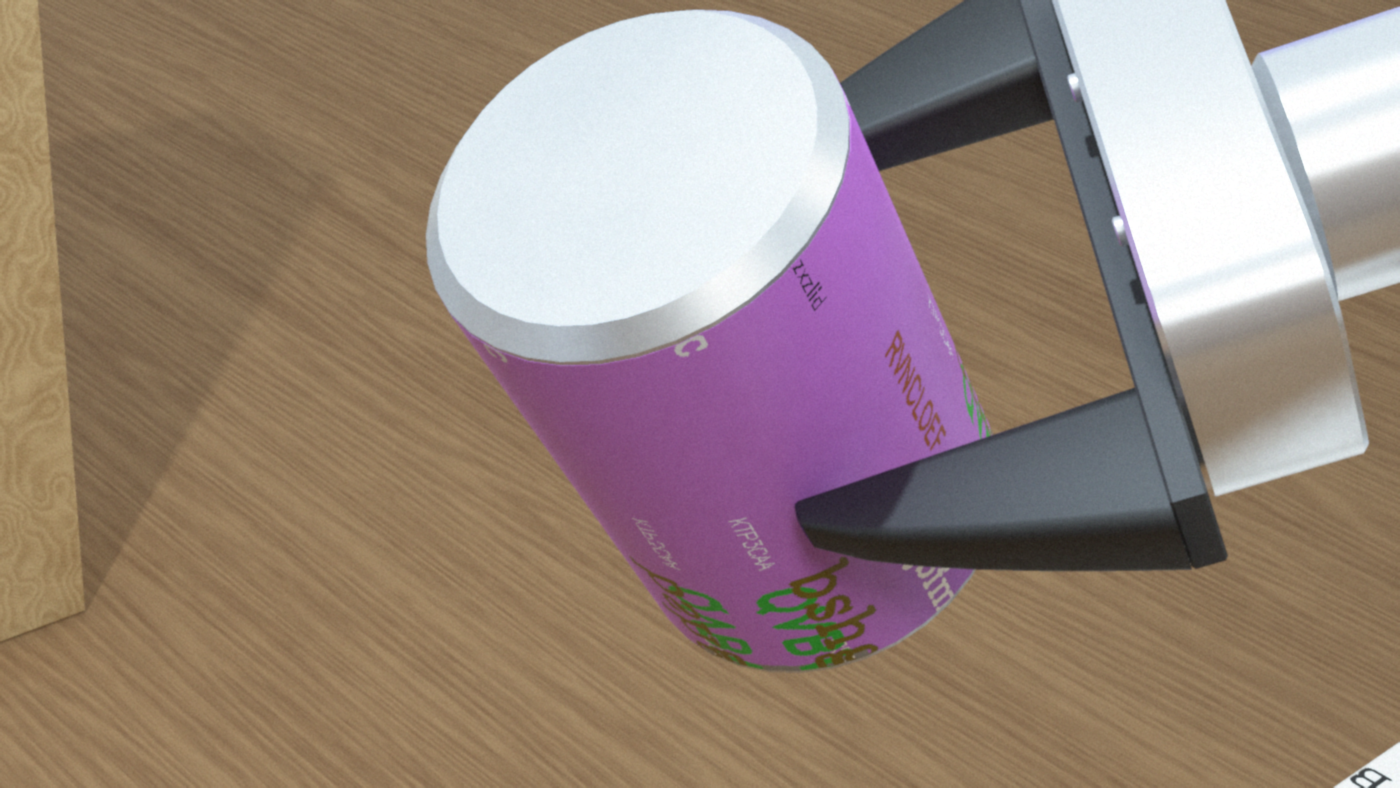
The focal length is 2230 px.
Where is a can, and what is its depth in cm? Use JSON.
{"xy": [707, 322], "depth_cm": 33.9}
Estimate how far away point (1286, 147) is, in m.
0.362
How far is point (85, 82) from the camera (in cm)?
334.9
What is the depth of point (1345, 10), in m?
4.080
